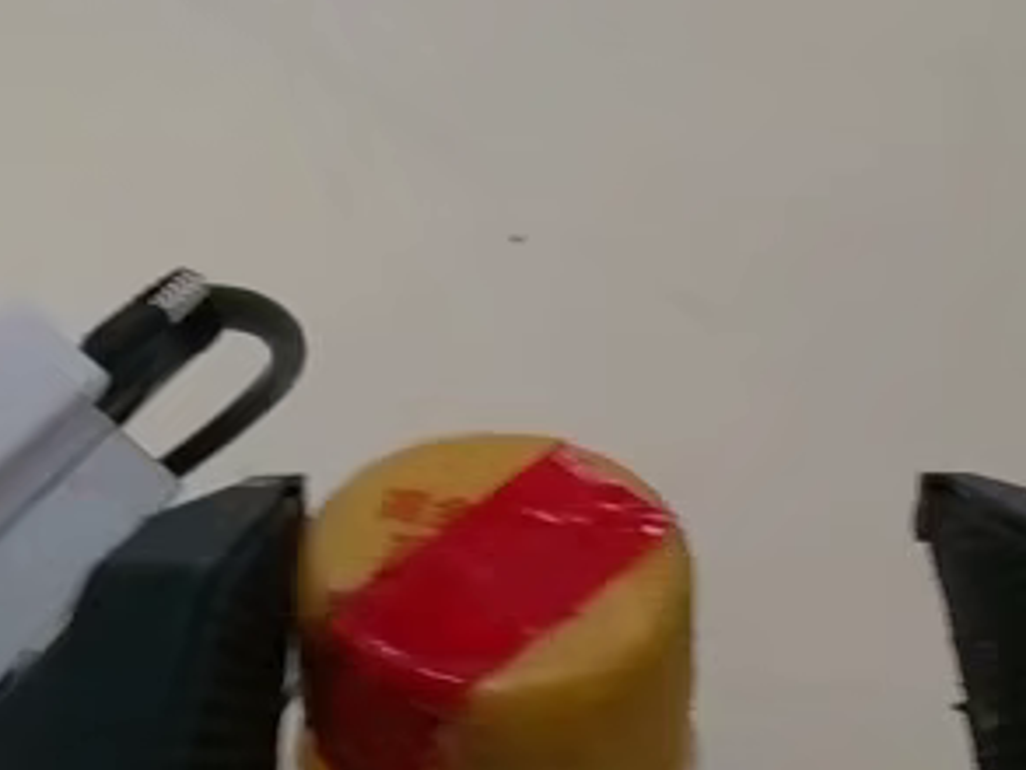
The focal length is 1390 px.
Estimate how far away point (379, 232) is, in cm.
45.0
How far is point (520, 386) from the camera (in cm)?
38.2
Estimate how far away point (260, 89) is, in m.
0.540
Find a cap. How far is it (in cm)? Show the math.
Pixel: (498, 652)
Opposite edges: (306, 670), (691, 670)
Apparent size = 691 - 306 = 385 px
Physical size: about 2.6 cm
Depth = focal length * physical size / apparent size = 1390 * 2.6 / 385 = 9.4 cm
